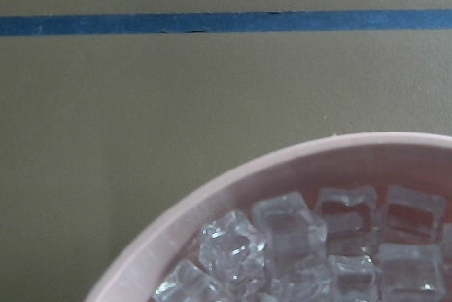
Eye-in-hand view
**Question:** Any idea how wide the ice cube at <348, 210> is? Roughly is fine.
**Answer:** About 22 mm.

